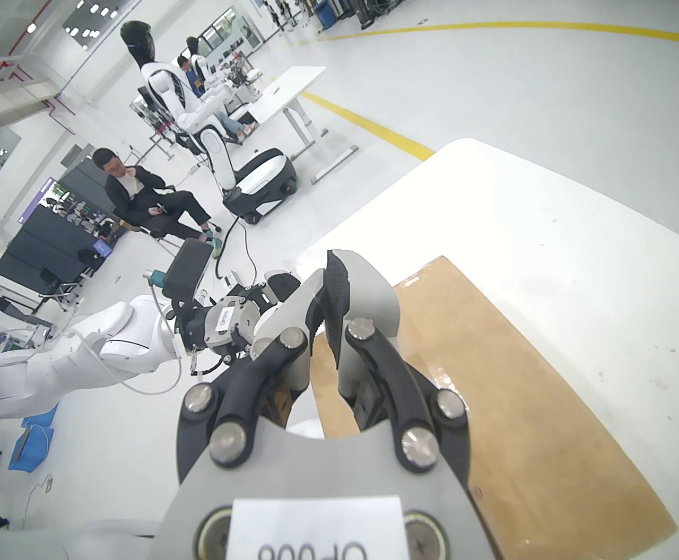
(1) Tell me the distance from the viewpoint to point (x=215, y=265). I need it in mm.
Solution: 2199
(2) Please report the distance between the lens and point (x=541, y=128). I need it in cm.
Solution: 128.9
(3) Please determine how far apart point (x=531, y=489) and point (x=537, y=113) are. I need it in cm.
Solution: 189.4
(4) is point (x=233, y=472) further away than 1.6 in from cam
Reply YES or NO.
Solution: YES
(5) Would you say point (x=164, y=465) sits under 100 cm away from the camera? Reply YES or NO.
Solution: NO
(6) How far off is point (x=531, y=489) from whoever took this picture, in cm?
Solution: 17.5
